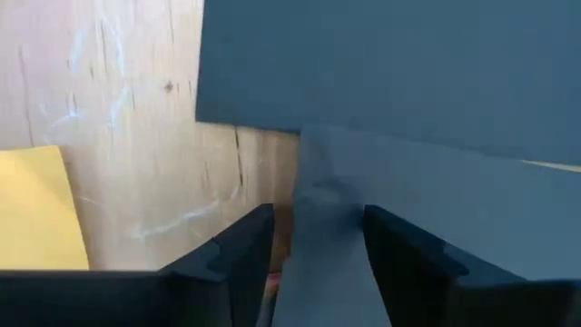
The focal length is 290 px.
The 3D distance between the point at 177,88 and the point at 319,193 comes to six centimetres.
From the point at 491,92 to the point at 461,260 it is eight centimetres.
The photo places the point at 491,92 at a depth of twelve centimetres.
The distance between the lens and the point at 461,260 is six centimetres.
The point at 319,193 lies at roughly eleven centimetres from the camera.
